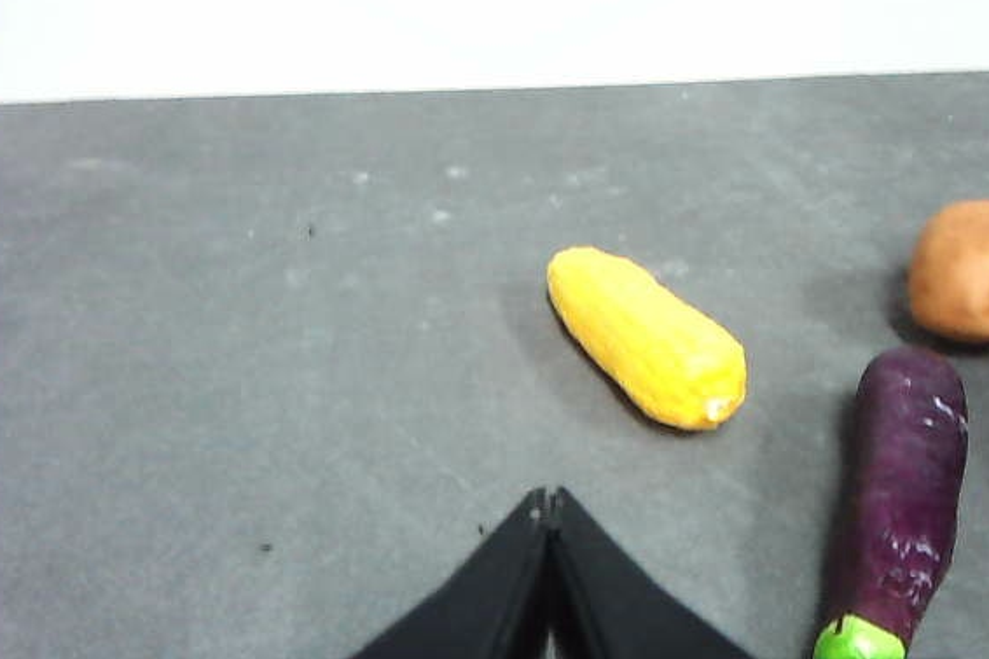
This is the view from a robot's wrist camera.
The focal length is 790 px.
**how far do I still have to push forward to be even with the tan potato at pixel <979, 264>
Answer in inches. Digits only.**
8.7

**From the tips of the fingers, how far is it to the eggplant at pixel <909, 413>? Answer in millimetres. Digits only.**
188

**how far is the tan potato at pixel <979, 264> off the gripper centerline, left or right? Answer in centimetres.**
18.6 to the right

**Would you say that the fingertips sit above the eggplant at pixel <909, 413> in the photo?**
no

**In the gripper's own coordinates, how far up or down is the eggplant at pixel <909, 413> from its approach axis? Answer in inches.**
1.7 down

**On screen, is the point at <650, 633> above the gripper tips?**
no

